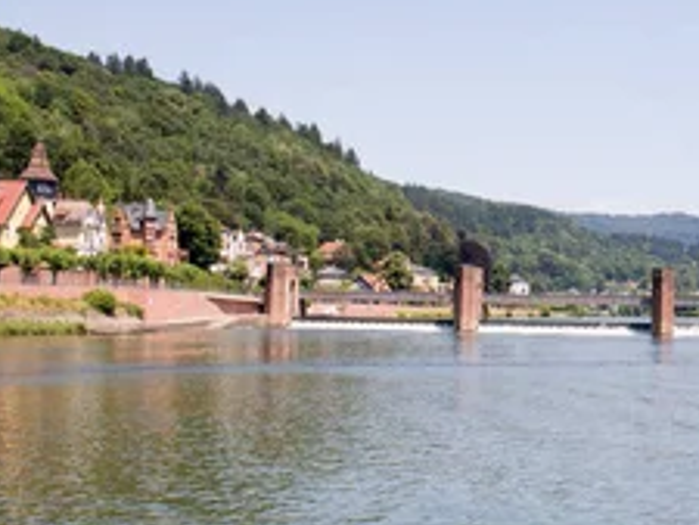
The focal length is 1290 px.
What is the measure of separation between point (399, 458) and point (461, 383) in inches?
1147

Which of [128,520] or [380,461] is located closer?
[128,520]

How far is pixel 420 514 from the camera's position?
23702 millimetres

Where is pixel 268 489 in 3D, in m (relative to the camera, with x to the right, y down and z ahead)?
(-1.57, 4.60, 26.74)

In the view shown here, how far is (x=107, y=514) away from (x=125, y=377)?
34560 millimetres

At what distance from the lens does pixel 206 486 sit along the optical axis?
89.3 feet

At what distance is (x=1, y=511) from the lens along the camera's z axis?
956 inches

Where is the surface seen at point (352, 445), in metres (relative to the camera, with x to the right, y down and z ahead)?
(0.14, 4.89, 34.79)

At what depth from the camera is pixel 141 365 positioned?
67.2 metres

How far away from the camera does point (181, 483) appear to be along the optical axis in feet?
90.8

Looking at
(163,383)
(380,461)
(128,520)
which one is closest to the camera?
(128,520)

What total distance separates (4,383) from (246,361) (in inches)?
889

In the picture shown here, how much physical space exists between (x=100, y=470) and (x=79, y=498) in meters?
3.92

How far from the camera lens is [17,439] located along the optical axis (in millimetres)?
34889

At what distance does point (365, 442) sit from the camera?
35587 millimetres

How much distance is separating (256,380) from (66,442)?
81.0 ft

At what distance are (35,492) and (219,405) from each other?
19.6 meters

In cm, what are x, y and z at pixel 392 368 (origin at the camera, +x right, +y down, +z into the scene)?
(252, 594, 7295)

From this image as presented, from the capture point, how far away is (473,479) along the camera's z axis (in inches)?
1115

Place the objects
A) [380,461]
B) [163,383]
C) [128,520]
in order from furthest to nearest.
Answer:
[163,383]
[380,461]
[128,520]

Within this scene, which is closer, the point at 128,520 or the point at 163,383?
the point at 128,520

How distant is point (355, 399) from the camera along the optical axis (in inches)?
1992
